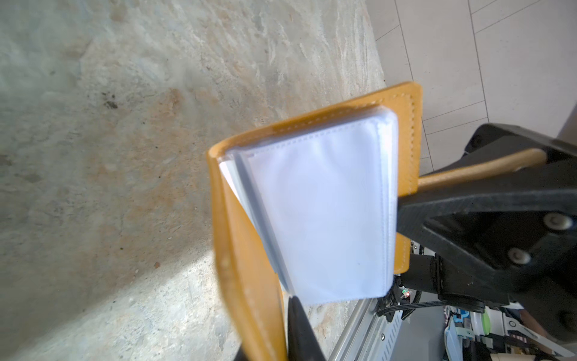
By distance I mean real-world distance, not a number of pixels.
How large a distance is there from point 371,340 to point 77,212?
0.404m

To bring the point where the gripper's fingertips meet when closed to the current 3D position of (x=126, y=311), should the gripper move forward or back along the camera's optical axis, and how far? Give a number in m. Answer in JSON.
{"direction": "forward", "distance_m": 0.037}

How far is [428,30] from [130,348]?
751 millimetres

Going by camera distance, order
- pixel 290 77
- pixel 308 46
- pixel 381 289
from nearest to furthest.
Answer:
pixel 381 289
pixel 290 77
pixel 308 46

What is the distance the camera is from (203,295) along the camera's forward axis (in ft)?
0.535

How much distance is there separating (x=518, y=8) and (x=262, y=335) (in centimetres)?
70.3

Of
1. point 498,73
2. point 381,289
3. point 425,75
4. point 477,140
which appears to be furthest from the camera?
point 425,75

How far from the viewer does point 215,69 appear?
19.7 cm

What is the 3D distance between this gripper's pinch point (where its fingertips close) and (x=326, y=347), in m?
0.223

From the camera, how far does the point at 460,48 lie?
470 millimetres

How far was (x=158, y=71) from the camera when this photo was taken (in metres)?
0.162

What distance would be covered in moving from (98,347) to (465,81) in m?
0.747

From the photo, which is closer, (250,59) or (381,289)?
(381,289)

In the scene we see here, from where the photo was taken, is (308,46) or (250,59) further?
(308,46)

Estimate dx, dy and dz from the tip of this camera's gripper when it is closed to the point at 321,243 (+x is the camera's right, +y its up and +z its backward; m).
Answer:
(0.022, 0.028, -0.002)

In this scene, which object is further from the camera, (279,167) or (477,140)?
(477,140)

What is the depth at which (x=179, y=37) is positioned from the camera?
0.578 ft

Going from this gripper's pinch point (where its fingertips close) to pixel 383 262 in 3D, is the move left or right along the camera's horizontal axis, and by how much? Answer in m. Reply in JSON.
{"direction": "right", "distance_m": 0.054}

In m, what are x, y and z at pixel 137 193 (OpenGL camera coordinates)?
(-0.100, 0.000, -0.143)

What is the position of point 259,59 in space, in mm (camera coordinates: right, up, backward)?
(-21, 146, -237)

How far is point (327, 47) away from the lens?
348mm

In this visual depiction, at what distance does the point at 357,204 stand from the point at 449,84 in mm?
629

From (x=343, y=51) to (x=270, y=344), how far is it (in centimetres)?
45.9

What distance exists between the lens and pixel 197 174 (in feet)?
0.565

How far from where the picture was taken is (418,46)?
515 mm

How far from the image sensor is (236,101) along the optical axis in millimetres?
208

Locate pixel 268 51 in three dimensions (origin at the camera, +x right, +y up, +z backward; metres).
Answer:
(-0.012, 0.162, -0.248)
